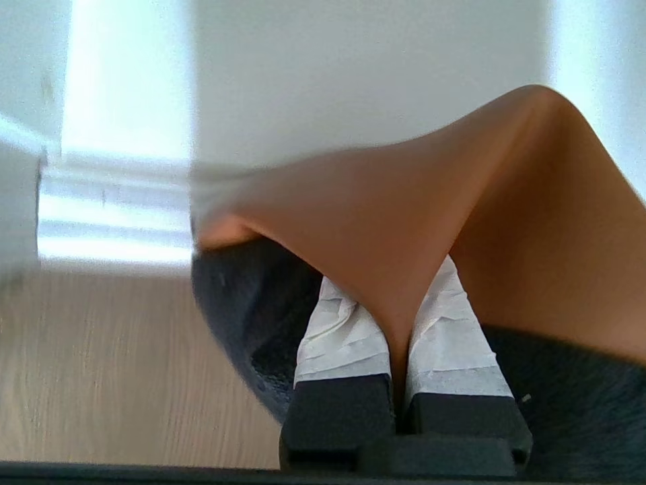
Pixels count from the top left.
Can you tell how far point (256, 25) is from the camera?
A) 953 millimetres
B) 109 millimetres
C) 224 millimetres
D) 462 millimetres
D
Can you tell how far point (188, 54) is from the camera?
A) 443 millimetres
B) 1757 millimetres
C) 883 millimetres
A
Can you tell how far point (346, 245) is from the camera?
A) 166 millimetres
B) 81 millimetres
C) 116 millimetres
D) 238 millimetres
C
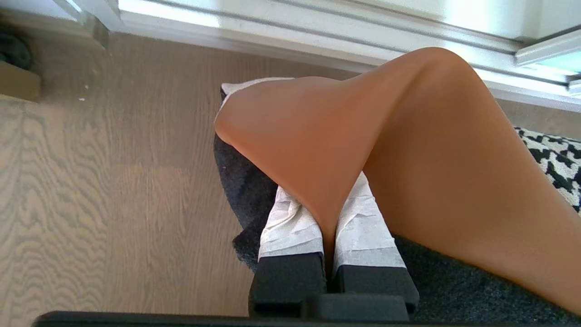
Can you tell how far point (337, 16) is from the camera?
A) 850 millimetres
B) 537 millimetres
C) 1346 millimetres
B
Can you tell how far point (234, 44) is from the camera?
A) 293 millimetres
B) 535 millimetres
B
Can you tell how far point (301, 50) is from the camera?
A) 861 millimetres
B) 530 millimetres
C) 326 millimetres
B
